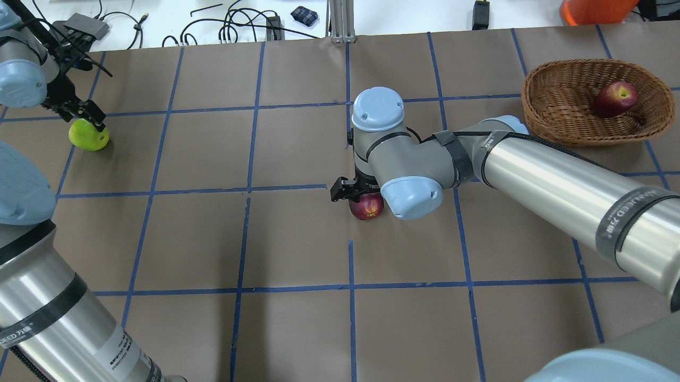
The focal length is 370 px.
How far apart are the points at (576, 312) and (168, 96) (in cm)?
111.8
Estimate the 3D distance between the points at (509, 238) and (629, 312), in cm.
26.0
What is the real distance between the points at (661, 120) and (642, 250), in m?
0.766
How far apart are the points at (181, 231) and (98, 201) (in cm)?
23.5
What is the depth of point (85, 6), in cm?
131.5
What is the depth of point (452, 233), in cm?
82.5
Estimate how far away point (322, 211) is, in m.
0.863
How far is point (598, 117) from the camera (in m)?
0.902
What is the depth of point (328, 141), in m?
0.939
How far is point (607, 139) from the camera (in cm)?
83.7
